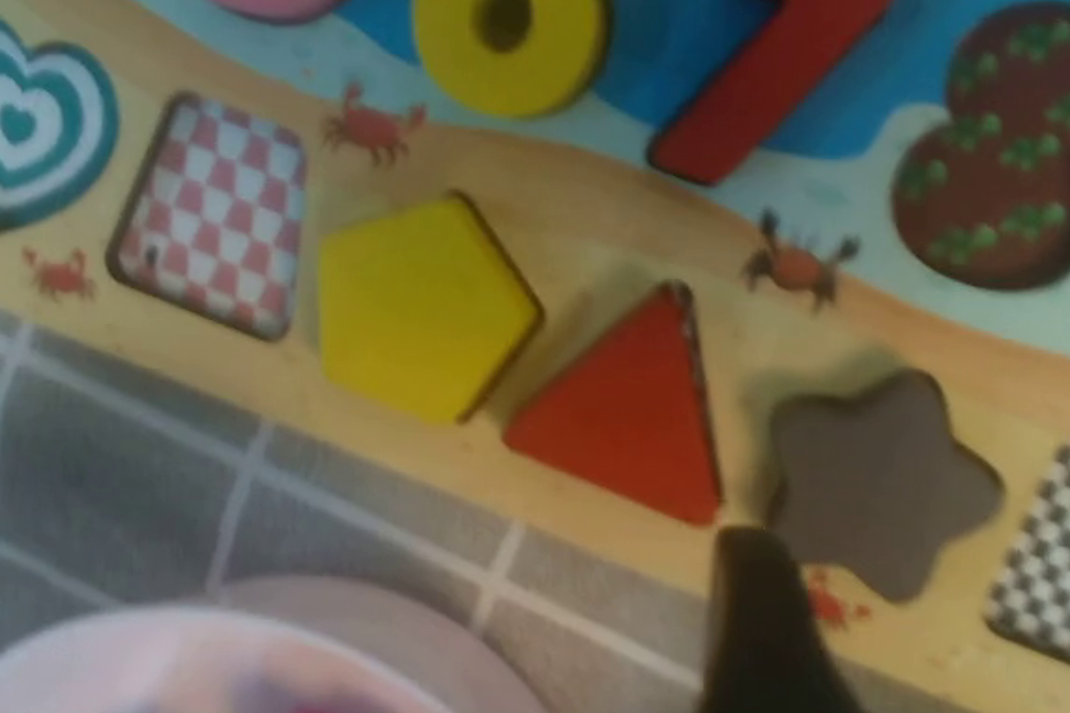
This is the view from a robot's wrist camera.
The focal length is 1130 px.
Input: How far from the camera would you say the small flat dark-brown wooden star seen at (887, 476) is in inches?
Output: 6.9 in
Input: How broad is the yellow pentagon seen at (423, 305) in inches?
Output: 1.4 in
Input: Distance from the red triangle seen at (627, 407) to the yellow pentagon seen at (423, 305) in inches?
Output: 1.5 in
